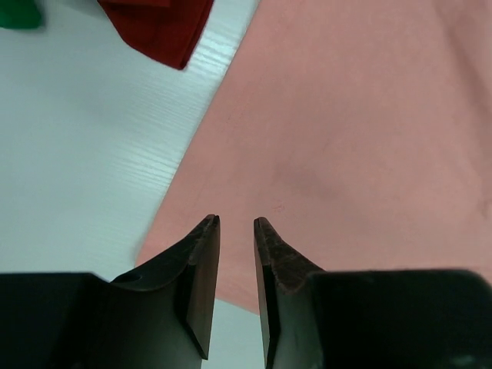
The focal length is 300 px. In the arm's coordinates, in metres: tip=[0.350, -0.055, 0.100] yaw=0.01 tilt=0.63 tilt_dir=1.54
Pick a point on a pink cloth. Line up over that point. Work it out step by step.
Pink cloth: at (344, 131)
Spot straight below the gripper: (237, 181)
Offset right in the image: about 0.077 m
Offset up in the image: about 0.038 m
Image right, in the arm's axes = (cos(yaw), sin(yaw)) = (cos(0.01), sin(0.01)) = (1.000, 0.010)
Image up, in the arm's axes = (-sin(yaw), cos(yaw)) = (-0.010, 1.000)
Move = offset right * image right + offset up * image up = 0.077 * (1.000, 0.010) + 0.038 * (-0.010, 1.000) = (0.077, 0.039) m
New position = tip + move = (0.350, -0.055) + (0.077, 0.039) = (0.427, -0.016) m
Length of the move = sqrt(0.077^2 + 0.039^2) = 0.086 m
Already lined up (within 0.02 m)? 0.086 >= 0.02, so no
